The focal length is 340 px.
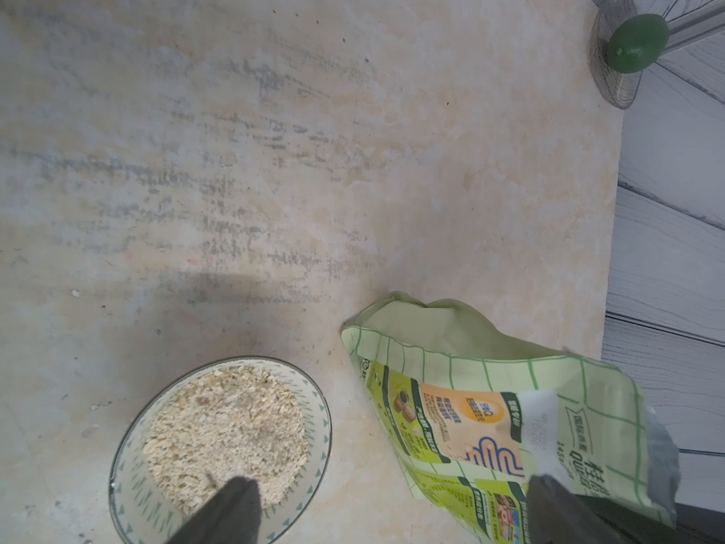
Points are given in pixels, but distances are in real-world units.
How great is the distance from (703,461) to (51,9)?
2.817 feet

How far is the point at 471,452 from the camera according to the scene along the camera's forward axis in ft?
0.601

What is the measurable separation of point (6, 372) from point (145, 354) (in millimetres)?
61

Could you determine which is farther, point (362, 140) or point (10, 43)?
point (362, 140)

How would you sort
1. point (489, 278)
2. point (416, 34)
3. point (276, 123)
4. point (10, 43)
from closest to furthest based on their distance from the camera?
point (10, 43)
point (276, 123)
point (416, 34)
point (489, 278)

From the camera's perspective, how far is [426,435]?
8.08 inches

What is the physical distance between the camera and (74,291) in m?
0.204

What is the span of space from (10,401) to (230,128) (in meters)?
0.193

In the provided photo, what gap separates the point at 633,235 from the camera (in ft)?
1.814

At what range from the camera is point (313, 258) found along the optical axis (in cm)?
27.9

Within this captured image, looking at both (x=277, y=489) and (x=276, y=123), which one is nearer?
(x=277, y=489)

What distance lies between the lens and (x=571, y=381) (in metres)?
0.143

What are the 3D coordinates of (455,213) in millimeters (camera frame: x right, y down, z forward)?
(100, -56, 359)

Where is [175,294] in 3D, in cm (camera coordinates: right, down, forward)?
(-12.1, 1.5, 23.0)

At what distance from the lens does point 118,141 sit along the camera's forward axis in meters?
0.214

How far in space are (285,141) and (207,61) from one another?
0.064 m

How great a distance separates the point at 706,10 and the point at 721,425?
56.6 centimetres

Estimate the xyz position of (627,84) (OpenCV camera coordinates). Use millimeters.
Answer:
(405, -267, 514)

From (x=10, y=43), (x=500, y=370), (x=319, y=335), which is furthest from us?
(x=319, y=335)

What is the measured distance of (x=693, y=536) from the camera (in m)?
0.140

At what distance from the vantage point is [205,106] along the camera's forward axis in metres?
0.237

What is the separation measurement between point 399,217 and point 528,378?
0.198 m
